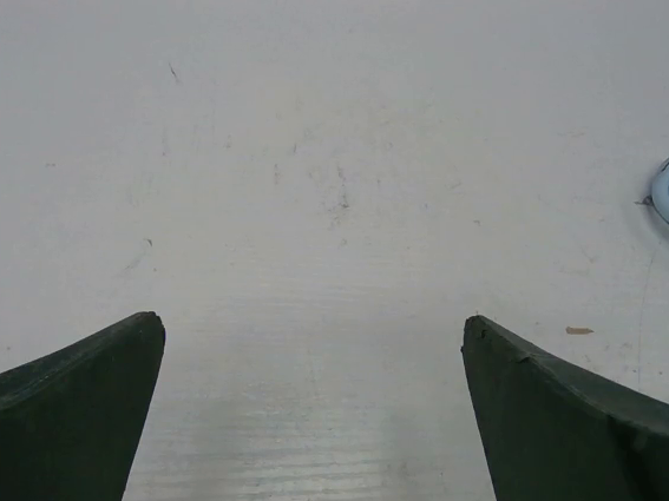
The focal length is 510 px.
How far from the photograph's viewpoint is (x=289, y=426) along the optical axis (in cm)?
20.2

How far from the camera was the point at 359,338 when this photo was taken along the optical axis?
0.223m

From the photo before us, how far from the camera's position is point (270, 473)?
7.58 inches

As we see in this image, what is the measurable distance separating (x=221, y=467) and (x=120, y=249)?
0.112m

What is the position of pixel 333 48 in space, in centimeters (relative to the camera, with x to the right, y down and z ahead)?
(-0.1, -12.6, 32.2)

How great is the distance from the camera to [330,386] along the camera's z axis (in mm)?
211

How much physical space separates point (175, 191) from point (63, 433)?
0.180 metres

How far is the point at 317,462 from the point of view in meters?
0.195

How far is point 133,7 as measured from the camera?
33.4cm

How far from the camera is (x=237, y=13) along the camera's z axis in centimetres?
33.5

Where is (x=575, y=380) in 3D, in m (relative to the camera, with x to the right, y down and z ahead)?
(0.044, 0.024, 0.093)

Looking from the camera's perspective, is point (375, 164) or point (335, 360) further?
point (375, 164)

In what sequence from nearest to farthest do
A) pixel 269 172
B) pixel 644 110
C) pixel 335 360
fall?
pixel 335 360 → pixel 269 172 → pixel 644 110

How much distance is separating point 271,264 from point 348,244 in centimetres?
3.8

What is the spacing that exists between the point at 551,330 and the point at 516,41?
20.3cm

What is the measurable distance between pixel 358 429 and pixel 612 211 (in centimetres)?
17.7

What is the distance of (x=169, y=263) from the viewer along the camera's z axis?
0.237 metres

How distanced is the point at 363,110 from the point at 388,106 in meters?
0.015

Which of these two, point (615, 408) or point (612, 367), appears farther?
point (612, 367)

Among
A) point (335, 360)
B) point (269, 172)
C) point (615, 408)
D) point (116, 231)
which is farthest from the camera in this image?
point (269, 172)

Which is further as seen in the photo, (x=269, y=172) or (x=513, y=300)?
(x=269, y=172)

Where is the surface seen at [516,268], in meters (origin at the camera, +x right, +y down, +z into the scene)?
(0.087, 0.009, 0.246)

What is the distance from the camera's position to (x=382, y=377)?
21.4 centimetres
